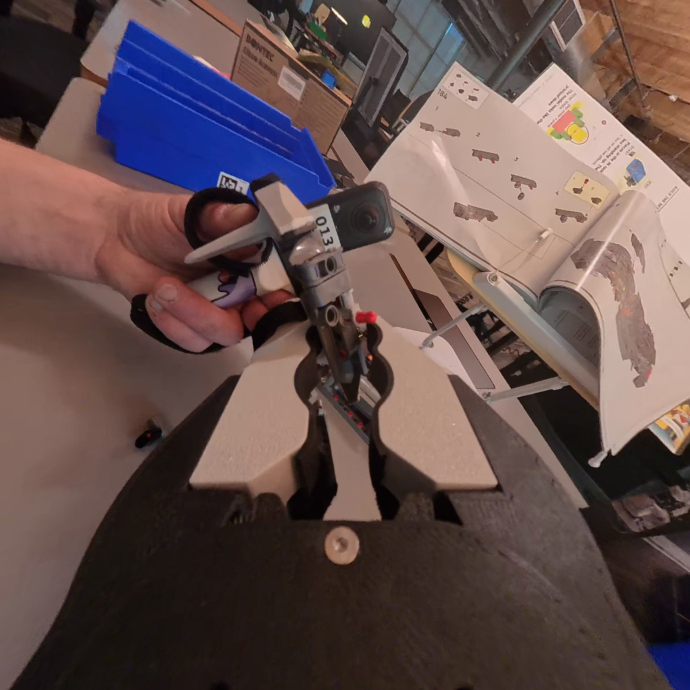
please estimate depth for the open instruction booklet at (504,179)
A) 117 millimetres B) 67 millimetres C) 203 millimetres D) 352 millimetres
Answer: D) 352 millimetres
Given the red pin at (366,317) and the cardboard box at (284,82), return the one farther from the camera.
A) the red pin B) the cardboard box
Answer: B) the cardboard box
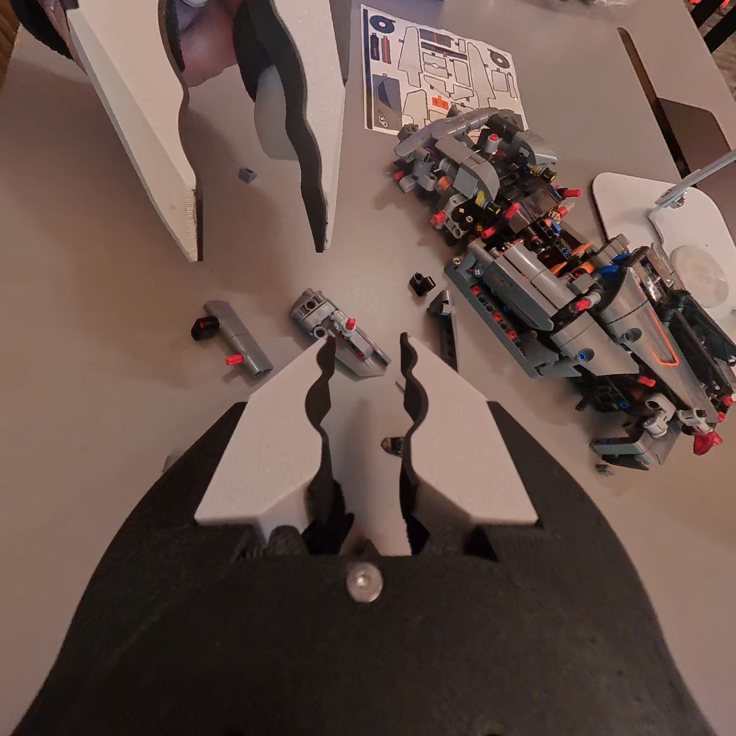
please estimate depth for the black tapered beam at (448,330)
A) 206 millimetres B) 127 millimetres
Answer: A) 206 millimetres
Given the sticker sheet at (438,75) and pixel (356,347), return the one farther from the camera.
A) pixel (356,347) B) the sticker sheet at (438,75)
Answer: B) the sticker sheet at (438,75)
